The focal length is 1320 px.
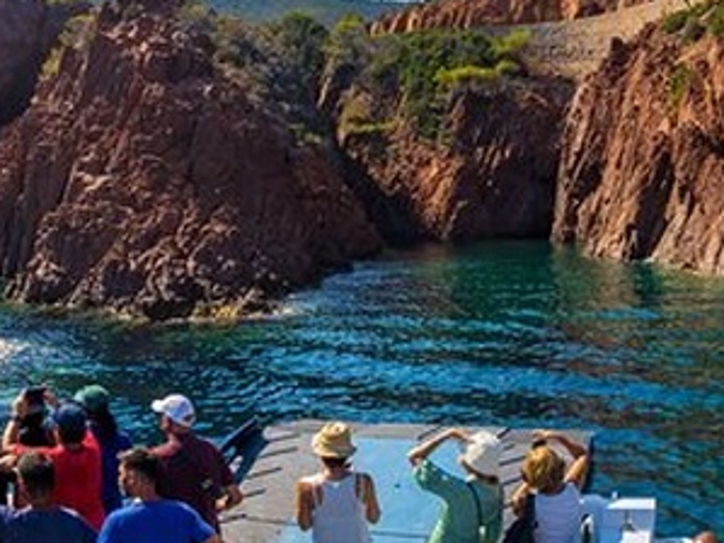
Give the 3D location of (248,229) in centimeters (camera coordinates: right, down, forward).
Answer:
(-390, -148, 4530)

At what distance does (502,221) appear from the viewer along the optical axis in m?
62.2

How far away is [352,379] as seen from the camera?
29.4 m

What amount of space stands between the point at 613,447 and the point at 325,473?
15.0 metres

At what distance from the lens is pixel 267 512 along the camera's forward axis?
12043 mm

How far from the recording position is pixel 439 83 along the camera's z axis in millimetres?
66270

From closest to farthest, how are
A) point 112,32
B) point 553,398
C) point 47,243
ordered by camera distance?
point 553,398, point 47,243, point 112,32

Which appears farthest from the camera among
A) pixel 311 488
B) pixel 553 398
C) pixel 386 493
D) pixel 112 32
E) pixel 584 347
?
pixel 112 32

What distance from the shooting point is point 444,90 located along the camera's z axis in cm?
6537

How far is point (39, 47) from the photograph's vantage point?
6268cm

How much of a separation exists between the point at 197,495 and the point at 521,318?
95.6 ft

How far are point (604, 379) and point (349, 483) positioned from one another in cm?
2069

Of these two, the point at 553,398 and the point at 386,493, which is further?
the point at 553,398

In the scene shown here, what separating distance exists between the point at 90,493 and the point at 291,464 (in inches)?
194

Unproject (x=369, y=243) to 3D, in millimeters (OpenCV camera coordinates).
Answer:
(306, -1190, 54766)

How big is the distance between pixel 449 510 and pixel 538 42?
73.1 metres

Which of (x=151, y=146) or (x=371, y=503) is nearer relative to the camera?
(x=371, y=503)

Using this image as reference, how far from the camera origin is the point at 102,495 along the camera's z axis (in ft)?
28.9

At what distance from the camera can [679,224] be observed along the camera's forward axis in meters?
49.7

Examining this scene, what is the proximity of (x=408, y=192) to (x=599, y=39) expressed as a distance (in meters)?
22.0

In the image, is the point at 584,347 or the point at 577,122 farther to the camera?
the point at 577,122

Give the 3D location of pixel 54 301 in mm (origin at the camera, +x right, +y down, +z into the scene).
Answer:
(-9750, 926, 42104)

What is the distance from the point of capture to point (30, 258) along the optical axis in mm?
46597
